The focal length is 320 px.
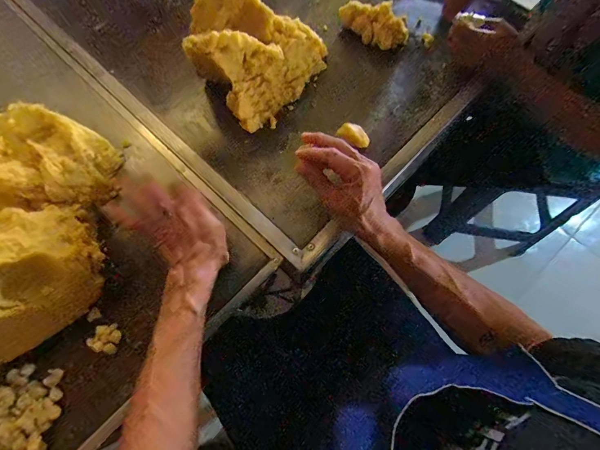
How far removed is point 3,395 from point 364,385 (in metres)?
0.422

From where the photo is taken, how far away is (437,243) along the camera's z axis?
1.241m

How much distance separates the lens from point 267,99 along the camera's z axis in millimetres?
507

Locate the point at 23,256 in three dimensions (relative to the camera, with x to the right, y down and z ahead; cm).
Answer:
(-30.4, 3.5, 35.8)

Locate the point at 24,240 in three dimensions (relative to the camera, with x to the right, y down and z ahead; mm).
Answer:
(-315, 18, 371)

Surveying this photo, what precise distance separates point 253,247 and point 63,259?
0.734 feet

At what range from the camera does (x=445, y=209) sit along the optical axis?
43.83 inches

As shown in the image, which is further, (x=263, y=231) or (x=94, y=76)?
(x=94, y=76)

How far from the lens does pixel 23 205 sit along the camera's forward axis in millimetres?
429

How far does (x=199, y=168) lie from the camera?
48.8 centimetres

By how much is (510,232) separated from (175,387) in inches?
43.43

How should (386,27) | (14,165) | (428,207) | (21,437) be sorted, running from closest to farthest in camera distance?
1. (21,437)
2. (14,165)
3. (386,27)
4. (428,207)

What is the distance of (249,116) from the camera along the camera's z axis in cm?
49.7

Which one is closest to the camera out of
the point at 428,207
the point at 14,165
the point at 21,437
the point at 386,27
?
the point at 21,437

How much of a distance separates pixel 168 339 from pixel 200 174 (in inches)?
9.43

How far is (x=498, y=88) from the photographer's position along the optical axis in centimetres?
61.5

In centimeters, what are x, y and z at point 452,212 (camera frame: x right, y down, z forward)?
(51.9, -4.2, 110.5)

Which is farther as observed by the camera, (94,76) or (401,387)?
(94,76)

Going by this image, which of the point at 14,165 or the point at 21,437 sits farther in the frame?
the point at 14,165

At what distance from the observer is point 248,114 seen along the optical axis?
0.496 m

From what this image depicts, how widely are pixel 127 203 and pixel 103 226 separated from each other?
0.148ft

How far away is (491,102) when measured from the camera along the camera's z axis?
654 mm

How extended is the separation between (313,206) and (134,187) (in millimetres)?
267
